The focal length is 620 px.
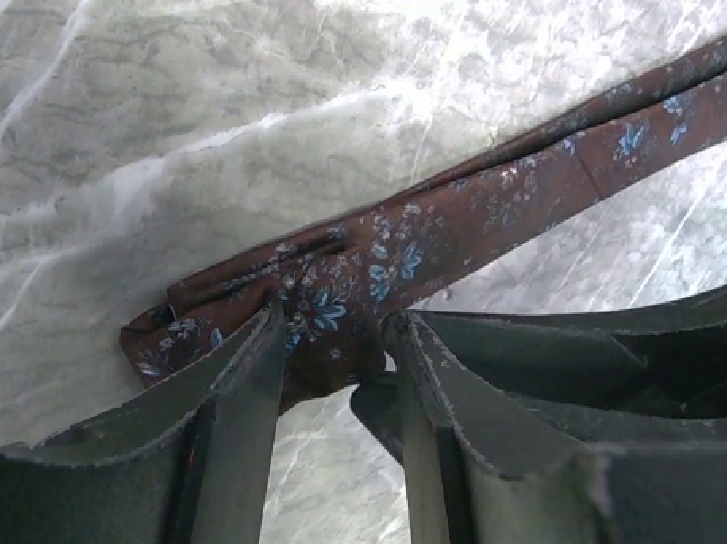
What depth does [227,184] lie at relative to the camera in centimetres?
14.8

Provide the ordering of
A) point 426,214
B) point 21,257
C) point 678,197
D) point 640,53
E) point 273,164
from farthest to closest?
point 678,197 > point 640,53 > point 426,214 > point 273,164 > point 21,257

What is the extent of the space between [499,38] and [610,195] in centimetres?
9.8

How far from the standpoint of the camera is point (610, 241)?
29.1cm

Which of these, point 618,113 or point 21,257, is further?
point 618,113

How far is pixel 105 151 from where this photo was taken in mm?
127

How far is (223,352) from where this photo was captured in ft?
0.368

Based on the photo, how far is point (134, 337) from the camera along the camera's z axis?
0.144 m

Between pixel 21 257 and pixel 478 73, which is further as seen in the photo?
pixel 478 73

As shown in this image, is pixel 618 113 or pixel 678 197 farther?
pixel 678 197

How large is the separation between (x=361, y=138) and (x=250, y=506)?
0.099 meters

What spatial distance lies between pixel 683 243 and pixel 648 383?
0.209 meters

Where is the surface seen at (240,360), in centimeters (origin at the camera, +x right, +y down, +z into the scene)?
(-2.1, 1.5, 10.9)

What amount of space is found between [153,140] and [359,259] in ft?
0.208

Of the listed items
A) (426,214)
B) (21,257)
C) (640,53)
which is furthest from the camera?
(640,53)

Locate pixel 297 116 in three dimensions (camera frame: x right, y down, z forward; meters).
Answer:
(-0.016, -0.039, 0.154)

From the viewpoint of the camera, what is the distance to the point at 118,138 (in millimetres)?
128

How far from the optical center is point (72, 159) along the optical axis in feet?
0.405

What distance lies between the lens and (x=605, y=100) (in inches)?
9.55

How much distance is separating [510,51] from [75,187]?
0.139 meters

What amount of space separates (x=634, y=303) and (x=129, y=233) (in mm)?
282

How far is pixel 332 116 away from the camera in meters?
0.161

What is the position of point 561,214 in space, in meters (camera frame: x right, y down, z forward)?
(0.076, -0.022, 0.238)
